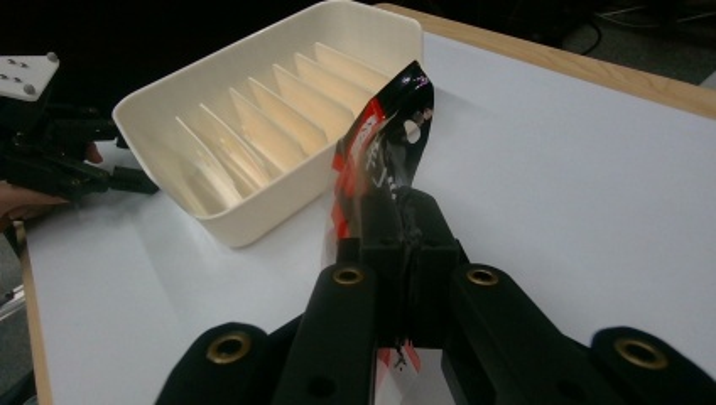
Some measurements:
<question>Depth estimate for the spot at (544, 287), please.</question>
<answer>8.9 inches, roughly.</answer>
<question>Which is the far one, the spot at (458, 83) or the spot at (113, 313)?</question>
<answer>I think the spot at (458, 83).</answer>
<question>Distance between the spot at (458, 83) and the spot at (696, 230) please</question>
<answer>Just about 9.3 inches.</answer>
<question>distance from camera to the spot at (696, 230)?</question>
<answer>9.3 inches from the camera.</answer>
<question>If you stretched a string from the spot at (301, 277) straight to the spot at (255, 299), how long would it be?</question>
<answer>My estimate is 1.4 inches.</answer>
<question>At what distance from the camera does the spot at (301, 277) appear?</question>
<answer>The depth is 10.3 inches.</answer>
